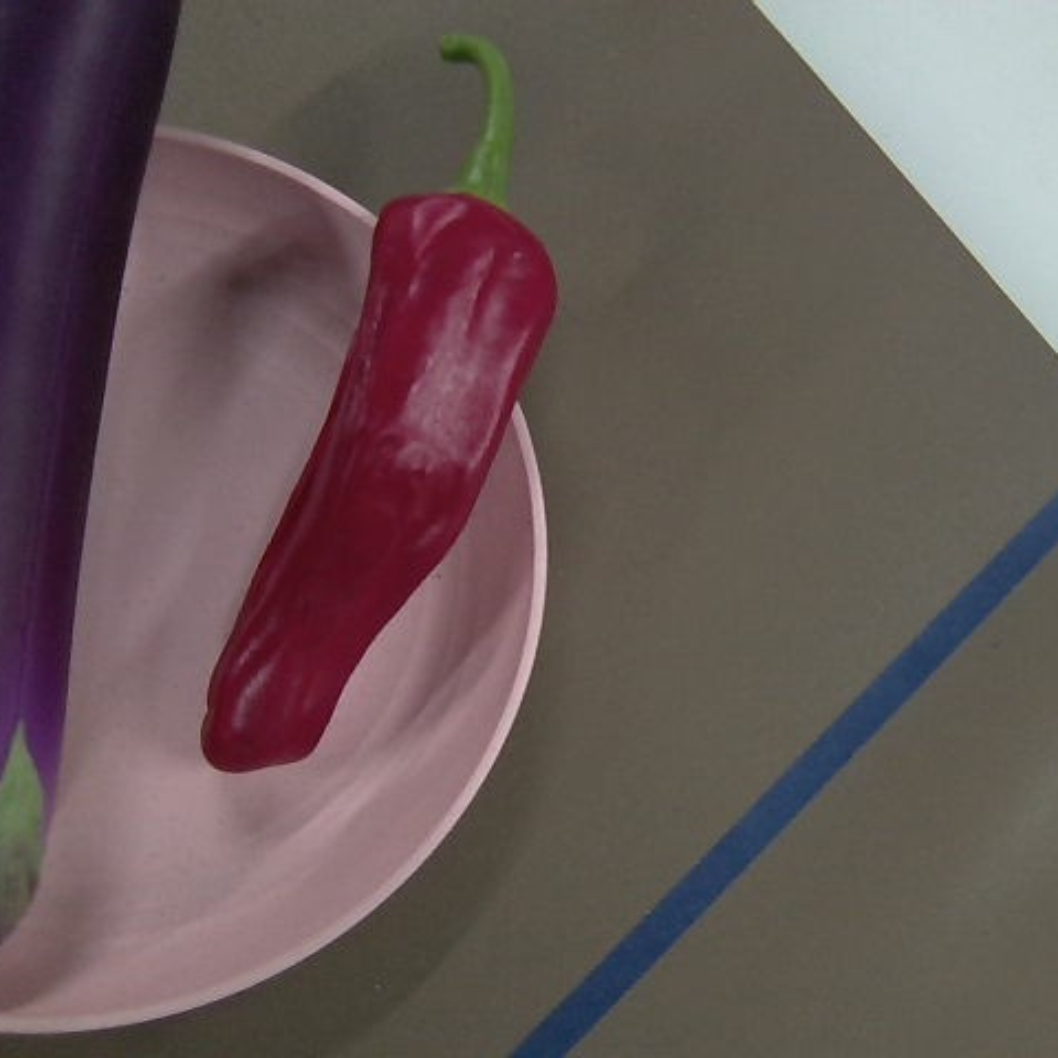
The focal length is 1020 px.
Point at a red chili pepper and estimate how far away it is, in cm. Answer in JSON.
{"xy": [391, 486], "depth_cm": 21.2}
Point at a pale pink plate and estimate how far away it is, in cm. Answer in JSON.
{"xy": [179, 880], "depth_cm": 24.0}
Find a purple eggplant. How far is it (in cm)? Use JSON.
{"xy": [25, 397], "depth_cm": 20.0}
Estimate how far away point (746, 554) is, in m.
0.283
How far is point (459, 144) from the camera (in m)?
0.282
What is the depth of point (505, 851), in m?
0.262
